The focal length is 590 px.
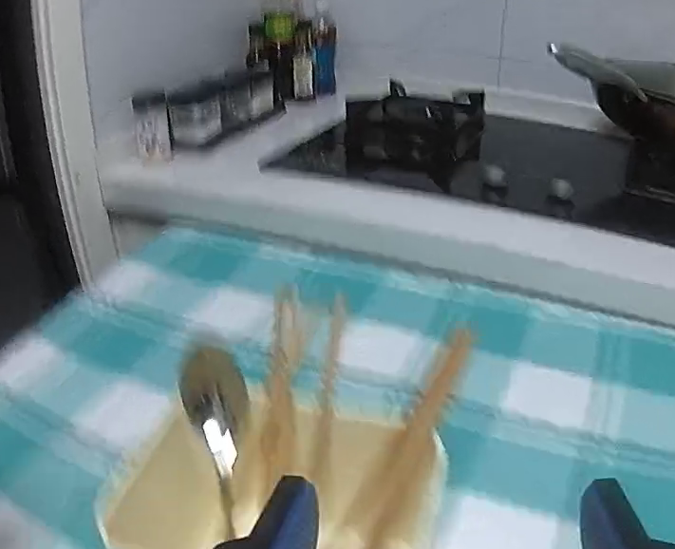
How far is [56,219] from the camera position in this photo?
86.9 cm

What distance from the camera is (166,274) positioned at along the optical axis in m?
0.718

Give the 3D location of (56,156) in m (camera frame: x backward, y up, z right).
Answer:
(-0.809, 0.185, -0.435)

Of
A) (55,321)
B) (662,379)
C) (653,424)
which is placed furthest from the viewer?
(55,321)

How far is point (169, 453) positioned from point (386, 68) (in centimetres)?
106.2

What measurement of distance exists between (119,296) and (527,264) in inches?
18.99

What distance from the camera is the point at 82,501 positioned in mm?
420

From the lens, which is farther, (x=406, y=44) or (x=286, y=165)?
(x=406, y=44)

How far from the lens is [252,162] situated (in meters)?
0.880

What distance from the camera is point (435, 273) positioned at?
2.208 feet

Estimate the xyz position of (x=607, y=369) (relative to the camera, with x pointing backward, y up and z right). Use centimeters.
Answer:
(-52.0, -9.1, 26.1)

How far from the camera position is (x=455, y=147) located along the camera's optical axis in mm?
861

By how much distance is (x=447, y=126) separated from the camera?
864 mm

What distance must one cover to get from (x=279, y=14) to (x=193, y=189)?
496 mm

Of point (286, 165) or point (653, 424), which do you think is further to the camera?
point (286, 165)

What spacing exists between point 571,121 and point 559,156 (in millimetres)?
224

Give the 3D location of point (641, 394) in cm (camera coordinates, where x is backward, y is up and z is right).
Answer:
(-48.8, -11.1, 28.5)

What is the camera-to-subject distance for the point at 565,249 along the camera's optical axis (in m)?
0.618

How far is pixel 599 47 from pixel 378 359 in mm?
809

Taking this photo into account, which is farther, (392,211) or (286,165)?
(286,165)

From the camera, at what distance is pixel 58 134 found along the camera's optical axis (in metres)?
0.792

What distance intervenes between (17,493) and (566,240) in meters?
0.623

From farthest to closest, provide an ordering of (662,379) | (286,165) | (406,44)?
(406,44), (286,165), (662,379)
